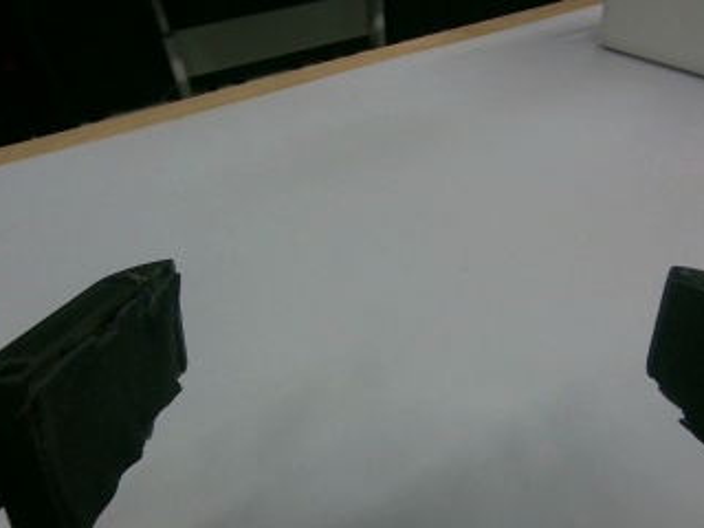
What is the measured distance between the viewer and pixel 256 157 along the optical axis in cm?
33.8

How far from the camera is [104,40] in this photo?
1.501 metres

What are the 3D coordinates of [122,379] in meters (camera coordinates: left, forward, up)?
(0.034, 0.073, -0.017)

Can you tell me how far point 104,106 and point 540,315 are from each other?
177.4cm

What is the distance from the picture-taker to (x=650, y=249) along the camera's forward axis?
0.228 metres

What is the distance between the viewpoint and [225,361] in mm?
202

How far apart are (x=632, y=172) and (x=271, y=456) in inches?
10.15

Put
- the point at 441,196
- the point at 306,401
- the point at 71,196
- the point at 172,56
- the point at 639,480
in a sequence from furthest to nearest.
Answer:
the point at 172,56
the point at 71,196
the point at 441,196
the point at 306,401
the point at 639,480

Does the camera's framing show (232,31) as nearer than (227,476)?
No

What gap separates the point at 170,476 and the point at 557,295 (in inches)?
6.75

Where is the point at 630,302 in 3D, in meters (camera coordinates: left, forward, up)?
(-0.122, 0.204, -0.017)

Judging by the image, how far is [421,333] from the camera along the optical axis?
0.666 ft

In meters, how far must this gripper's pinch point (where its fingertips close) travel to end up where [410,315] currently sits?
0.100

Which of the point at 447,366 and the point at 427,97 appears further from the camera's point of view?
the point at 427,97

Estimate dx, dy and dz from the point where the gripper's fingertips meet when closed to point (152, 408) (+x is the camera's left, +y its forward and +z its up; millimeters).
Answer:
(48, -31, -17)

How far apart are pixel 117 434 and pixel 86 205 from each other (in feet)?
0.912

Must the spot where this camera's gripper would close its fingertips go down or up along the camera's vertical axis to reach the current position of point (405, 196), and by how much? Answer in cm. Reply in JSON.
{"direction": "up", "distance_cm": 4.7}

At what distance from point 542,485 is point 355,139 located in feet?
0.847

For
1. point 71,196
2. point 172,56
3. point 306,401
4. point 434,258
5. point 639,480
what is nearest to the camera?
point 639,480

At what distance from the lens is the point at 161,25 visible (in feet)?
4.926

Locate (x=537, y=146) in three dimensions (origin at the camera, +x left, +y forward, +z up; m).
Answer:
(-0.124, 0.313, 0.078)

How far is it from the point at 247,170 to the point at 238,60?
153.7 centimetres

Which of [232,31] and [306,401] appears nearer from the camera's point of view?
[306,401]

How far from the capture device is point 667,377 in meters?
0.084

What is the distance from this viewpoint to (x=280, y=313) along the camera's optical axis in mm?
220

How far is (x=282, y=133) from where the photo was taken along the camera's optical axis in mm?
363

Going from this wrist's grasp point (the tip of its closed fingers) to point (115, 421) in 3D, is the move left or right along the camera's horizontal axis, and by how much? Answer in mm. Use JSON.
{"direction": "left", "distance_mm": 49}
